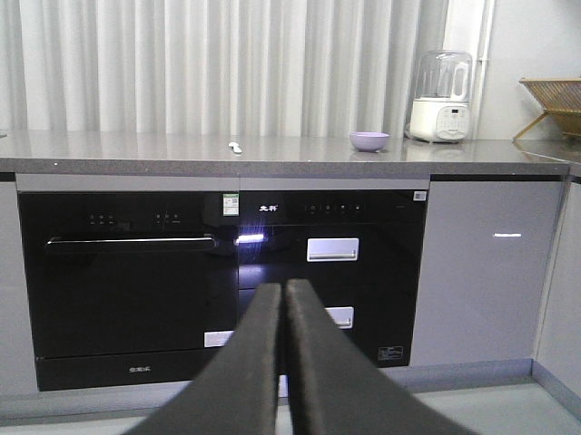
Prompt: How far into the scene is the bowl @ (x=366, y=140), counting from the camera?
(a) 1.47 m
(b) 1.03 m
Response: (a) 1.47 m

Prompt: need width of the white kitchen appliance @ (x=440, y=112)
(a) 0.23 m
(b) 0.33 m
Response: (a) 0.23 m

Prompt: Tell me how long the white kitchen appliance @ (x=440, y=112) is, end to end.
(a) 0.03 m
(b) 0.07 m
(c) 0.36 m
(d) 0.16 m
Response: (c) 0.36 m

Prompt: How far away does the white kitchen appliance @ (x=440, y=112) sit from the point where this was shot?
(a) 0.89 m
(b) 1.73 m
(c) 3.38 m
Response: (b) 1.73 m

